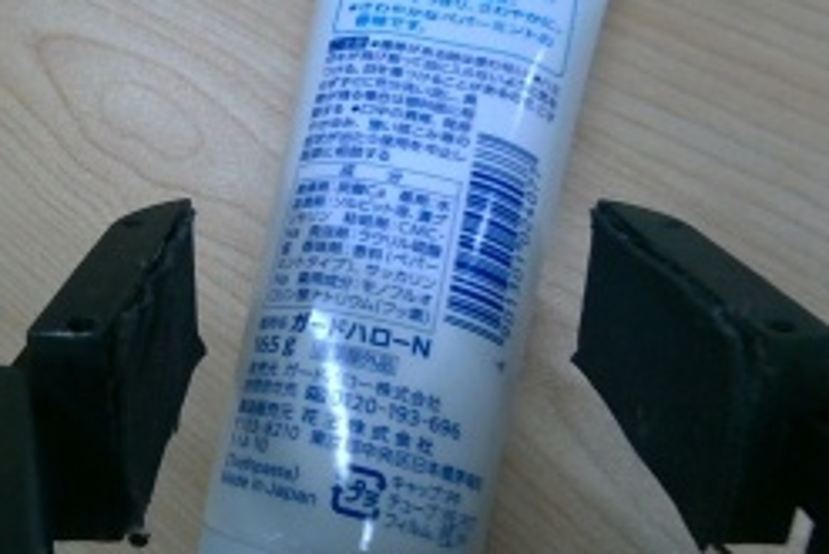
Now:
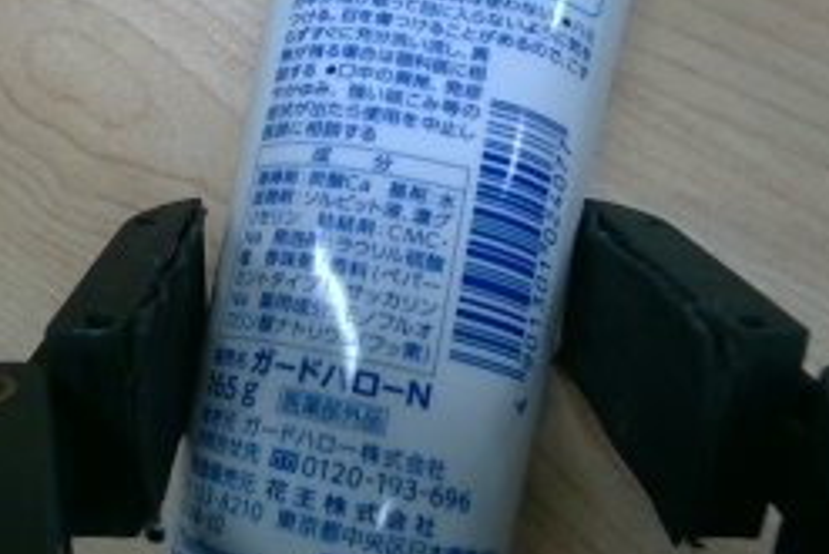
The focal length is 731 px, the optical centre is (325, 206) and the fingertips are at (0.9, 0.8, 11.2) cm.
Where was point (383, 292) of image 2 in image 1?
[394, 270]
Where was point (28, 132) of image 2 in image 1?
[99, 162]
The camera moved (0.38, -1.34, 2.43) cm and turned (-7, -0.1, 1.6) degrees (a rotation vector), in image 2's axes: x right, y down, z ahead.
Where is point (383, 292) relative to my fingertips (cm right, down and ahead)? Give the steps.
Match in image 1: (394, 270)
Lens distortion: small
Corrected for the turn = (394, 270) rotated by (7, 0.1, -1.6) degrees = (396, 179)
Parallax in y = 179 - 292 = -113 px
Pixels from centre = 179 - 206 = -27 px
Depth = (focal length * move down - pixels from centre * move ahead) / parallax = (731 * (-1.34) - (-27) * 2.43) / (-113) = (-979.54 - (-65.61)) / (-113) = -913.93 / (-113) = 8.1 cm
Right of the camera = (x - centre x) * depth / focal length = (383 - 325) * 8.1 / 731 = 0.6 cm
Down from the camera = (y - centre y) * depth / focal length = (292 - 206) * 8.1 / 731 = 1.0 cm
From the fingertips = (right, down, depth) - fingertips = (0.6, 1.0, 8.1) - (0.9, 0.8, 11.2) = (-0.3, 0.2, -3.1) cm
Is that point where the fingertips would close? maybe
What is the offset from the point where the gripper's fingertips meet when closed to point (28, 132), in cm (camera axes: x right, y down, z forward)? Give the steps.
Match in image 1: (99, 162)
Lens distortion: small
Corrected for the turn = (99, 162) rotated by (7, 0.1, -1.6) degrees = (95, 78)
Parallax in x = 95 - 28 = 67 px
Pixels from centre = 95 - 325 = -230 px
Depth = (focal length * move right - pixels from centre * move ahead) / parallax = (731 * 0.38 - (-230) * 2.43) / 67 = (277.78 - (-558.9)) / 67 = 836.68 / 67 = 12.5 cm
Right of the camera = (x - centre x) * depth / focal length = (28 - 325) * 12.5 / 731 = -5.1 cm
Down from the camera = (y - centre y) * depth / focal length = (132 - 206) * 12.5 / 731 = -1.3 cm
From the fingertips = (right, down, depth) - fingertips = (-5.1, -1.3, 12.5) - (0.9, 0.8, 11.2) = (-6.0, -2.1, 1.3) cm
Is that point where the fingertips would close? no
